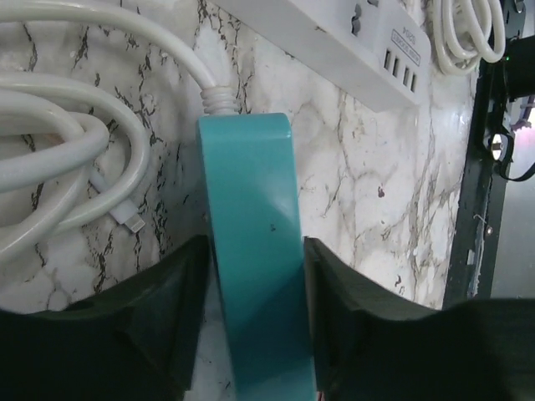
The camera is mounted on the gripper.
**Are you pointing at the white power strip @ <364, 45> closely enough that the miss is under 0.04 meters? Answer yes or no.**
no

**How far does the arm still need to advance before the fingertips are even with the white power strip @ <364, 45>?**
0.097 meters or so.

